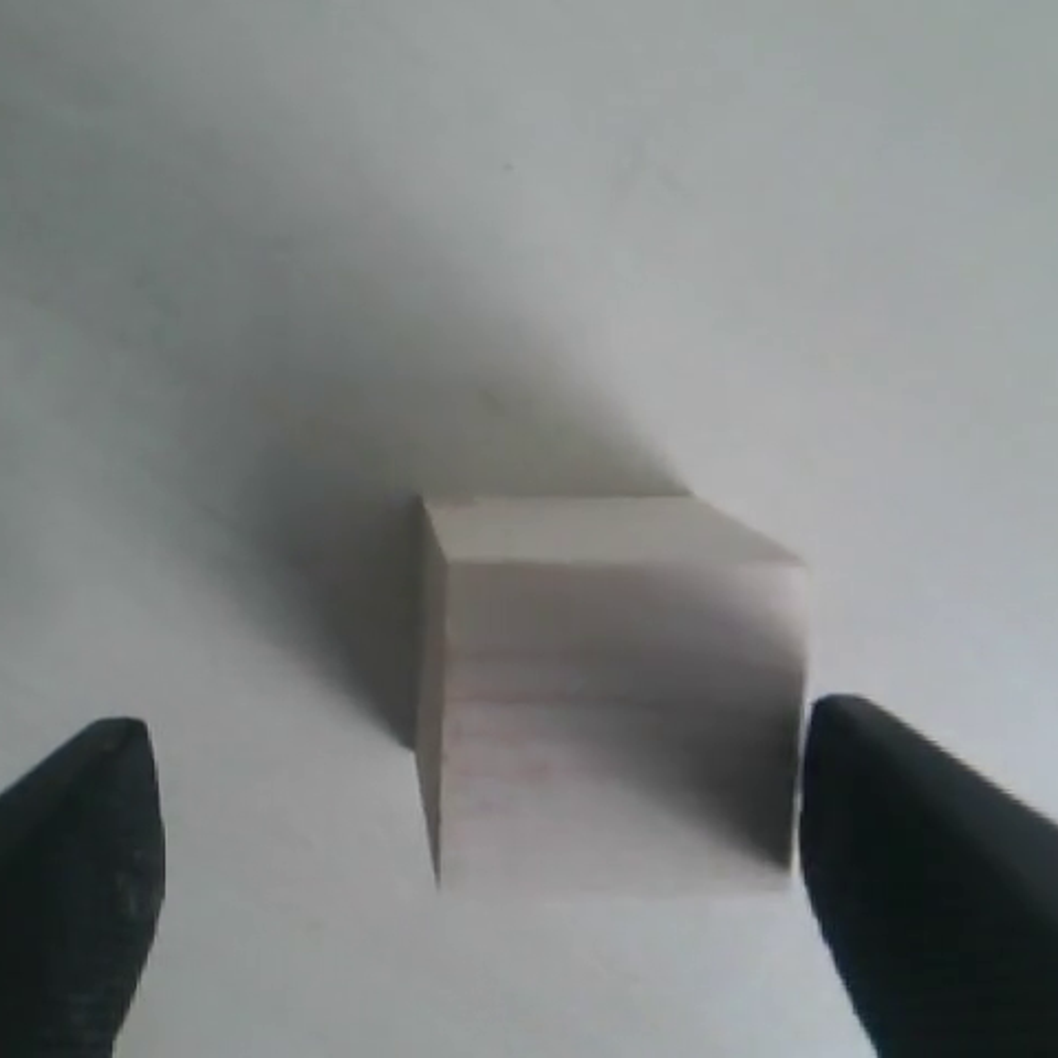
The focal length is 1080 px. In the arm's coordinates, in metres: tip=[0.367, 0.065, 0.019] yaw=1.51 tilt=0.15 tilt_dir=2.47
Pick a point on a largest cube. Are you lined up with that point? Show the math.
Largest cube: at (609, 721)
Where the gripper would land: (475, 791)
Gap right in the picture ≈ 0.013 m
Gap up in the picture ≈ 0.012 m
Picture right, in the arm's axes = (cos(yaw), sin(yaw)) = (cos(1.51), sin(1.51)) = (0.061, 0.998)
Picture up, in the arm's axes = (-sin(yaw), cos(yaw)) = (-0.998, 0.061)
Move = gap right × picture right + gap up × picture up = 0.013 × (0.061, 0.998) + 0.012 × (-0.998, 0.061) = (-0.011, 0.014) m
Target = tip + move = (0.367, 0.065) + (-0.011, 0.014) = (0.356, 0.079) m
Distance to move = √((-0.011)² + 0.014²) = 0.018 m
Lined up (within 0.02 m)? 0.018 < 0.02, so yes
